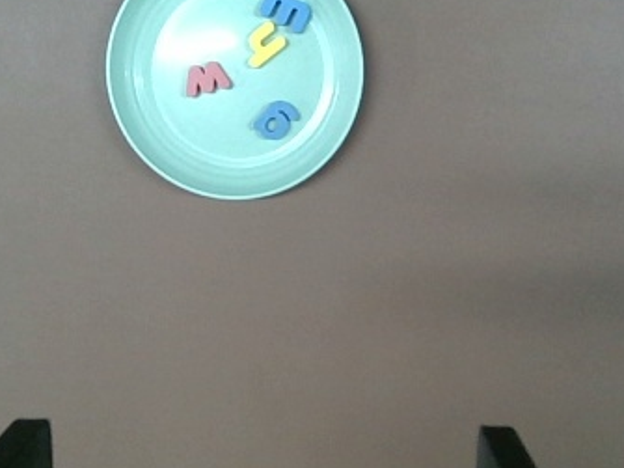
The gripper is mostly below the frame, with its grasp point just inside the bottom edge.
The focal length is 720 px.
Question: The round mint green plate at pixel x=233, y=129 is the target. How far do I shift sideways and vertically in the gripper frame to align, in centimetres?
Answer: left by 5.3 centimetres, up by 7.3 centimetres

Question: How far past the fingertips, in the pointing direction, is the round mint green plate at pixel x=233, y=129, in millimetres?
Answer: 428 millimetres

